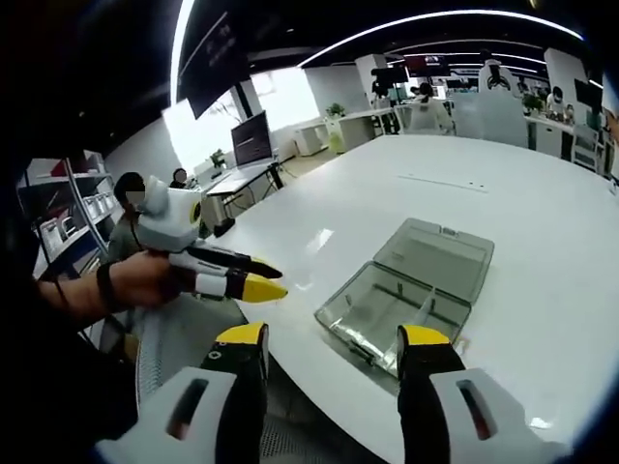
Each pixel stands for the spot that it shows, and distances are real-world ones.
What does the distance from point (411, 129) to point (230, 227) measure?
220.6 cm

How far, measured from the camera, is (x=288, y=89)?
424.0 cm

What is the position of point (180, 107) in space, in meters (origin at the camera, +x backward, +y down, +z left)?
(-2.792, -2.670, 3.032)

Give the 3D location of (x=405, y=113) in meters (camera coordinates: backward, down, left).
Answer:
(-1.898, -1.397, -0.914)

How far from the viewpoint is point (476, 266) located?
0.236 meters

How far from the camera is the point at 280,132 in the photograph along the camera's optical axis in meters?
4.523

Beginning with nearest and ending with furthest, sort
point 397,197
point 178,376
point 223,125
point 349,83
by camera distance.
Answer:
point 178,376
point 397,197
point 223,125
point 349,83

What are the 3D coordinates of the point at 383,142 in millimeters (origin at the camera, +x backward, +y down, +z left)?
(-1056, -537, -333)

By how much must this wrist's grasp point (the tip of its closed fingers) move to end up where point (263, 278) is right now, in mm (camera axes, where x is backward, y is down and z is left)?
(-75, -10, 76)

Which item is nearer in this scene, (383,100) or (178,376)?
(178,376)

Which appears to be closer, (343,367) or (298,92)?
(343,367)

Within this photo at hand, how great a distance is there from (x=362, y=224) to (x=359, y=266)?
5.11 inches

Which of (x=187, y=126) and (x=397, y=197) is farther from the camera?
(x=187, y=126)

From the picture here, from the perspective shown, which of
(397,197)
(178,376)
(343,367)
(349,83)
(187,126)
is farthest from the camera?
(349,83)

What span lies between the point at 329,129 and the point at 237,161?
3.508m

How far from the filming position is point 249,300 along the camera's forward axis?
0.190 meters

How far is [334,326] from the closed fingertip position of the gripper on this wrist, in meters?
0.163

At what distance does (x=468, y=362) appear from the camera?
0.162 meters

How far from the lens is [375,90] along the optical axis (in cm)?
356.5

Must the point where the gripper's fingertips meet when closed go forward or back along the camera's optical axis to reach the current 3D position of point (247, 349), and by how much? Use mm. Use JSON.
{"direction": "back", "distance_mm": 50}

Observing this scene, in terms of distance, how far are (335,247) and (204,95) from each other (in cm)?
99.4

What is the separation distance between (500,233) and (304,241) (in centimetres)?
43.4

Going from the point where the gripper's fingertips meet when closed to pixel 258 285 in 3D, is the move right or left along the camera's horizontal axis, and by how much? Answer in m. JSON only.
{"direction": "left", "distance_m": 0.079}

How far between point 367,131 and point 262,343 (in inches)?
189.42

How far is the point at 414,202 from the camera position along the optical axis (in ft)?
1.535

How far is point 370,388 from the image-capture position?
0.185m

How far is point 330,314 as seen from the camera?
0.263 metres
